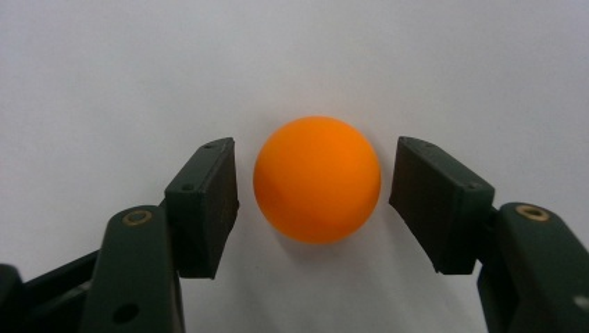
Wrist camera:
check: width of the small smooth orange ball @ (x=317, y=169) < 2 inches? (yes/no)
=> Yes
